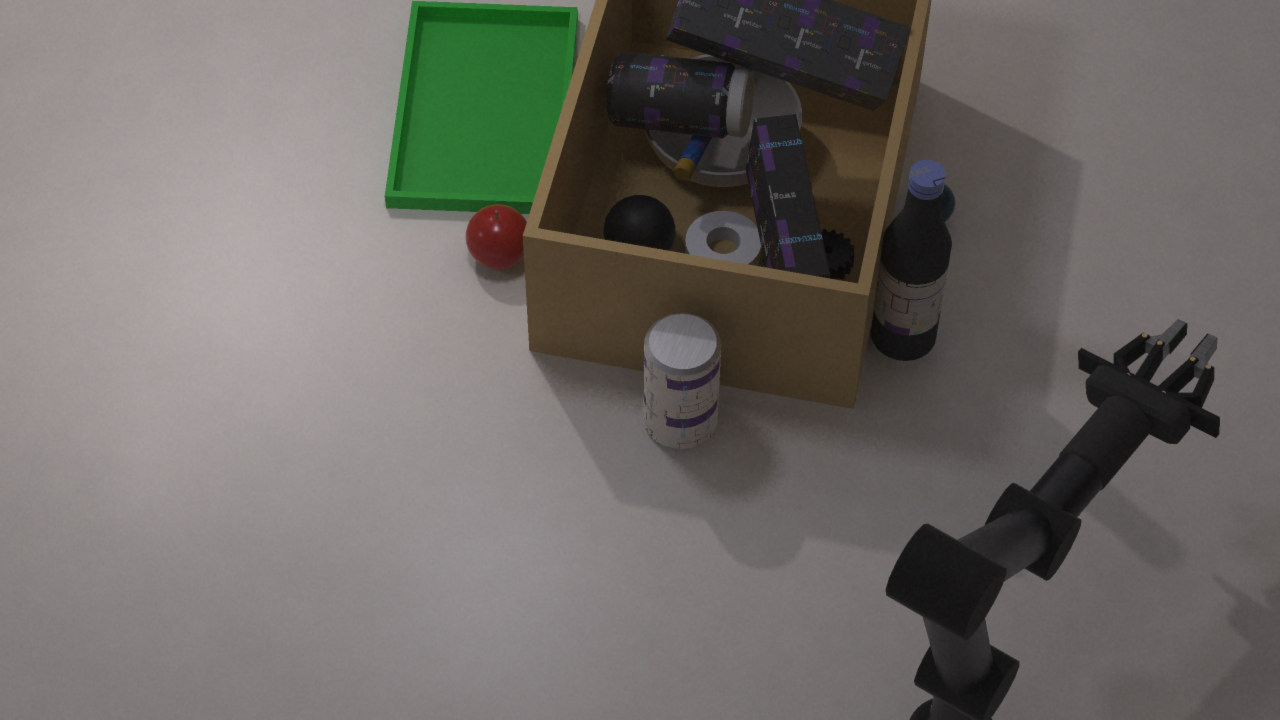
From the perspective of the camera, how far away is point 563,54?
2493mm

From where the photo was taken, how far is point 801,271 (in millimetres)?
2188

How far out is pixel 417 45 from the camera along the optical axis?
2499mm

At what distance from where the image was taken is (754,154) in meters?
2.274

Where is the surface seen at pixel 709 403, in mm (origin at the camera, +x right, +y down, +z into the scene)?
(60, 38, 2181)

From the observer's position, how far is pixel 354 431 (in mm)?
2236

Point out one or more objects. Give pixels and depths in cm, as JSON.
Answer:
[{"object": "jar", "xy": [680, 95], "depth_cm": 230.5}, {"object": "bottle", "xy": [913, 269], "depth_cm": 217.1}]

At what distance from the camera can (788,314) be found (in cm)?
215.8

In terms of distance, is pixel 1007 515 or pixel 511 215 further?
pixel 511 215

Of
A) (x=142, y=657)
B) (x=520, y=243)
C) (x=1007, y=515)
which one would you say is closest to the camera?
(x=1007, y=515)

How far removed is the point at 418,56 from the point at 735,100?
36.8 centimetres

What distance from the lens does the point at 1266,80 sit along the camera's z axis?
2480 mm

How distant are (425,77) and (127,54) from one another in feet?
0.985

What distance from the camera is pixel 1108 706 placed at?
6.824ft

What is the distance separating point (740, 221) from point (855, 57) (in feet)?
0.626

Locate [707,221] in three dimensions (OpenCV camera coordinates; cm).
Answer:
(6.3, -13.0, 234.7)

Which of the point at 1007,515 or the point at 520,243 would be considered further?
the point at 520,243

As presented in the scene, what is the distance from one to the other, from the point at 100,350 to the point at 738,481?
595 mm
